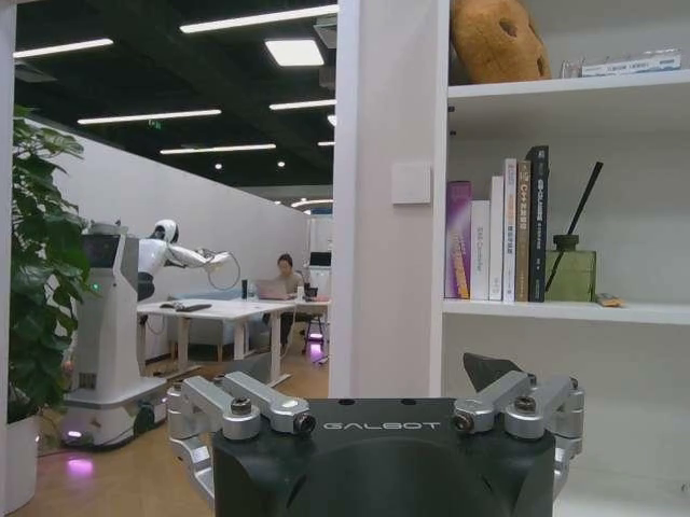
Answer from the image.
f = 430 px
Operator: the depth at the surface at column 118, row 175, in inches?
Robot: About 155 inches
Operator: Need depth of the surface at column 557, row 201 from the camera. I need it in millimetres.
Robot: About 850 millimetres
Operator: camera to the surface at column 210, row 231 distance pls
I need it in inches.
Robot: About 205 inches
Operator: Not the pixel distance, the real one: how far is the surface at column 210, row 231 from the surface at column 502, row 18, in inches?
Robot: About 194 inches
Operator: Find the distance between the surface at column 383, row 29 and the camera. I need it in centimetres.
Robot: About 94 centimetres
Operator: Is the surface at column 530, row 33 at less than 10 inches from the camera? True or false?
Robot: False
